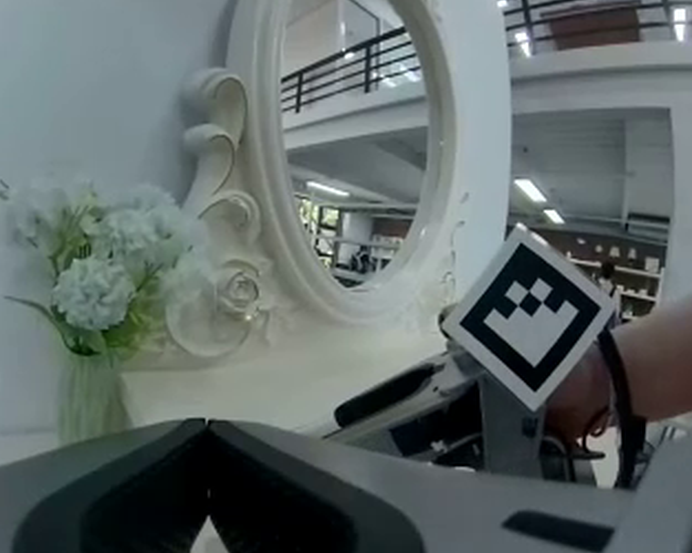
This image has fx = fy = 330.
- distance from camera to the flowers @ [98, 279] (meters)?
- 0.142 meters
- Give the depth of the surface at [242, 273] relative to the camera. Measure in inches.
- 13.6 inches
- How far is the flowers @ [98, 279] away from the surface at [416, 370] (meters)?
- 0.226 meters
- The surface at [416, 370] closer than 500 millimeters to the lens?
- Yes
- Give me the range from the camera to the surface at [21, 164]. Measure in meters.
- 0.199 meters
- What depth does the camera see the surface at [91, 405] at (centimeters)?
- 22.1 centimeters
